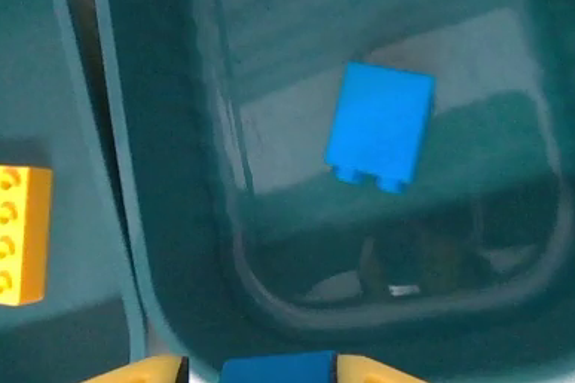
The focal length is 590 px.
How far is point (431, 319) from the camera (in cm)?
22.4
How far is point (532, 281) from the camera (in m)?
0.22
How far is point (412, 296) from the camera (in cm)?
23.2
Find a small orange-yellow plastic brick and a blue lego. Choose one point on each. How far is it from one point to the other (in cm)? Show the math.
Small orange-yellow plastic brick: pixel (9, 205), depth ≈ 27.1 cm
Blue lego: pixel (382, 112), depth ≈ 21.0 cm
Difference in the image plane ≈ 16.4 cm
Depth difference = 27.1 - 21.0 = 6.1 cm
Distance = √(difference in the image plane² + depth difference²) = √(16.4² + 6.1²) = 17.5 cm
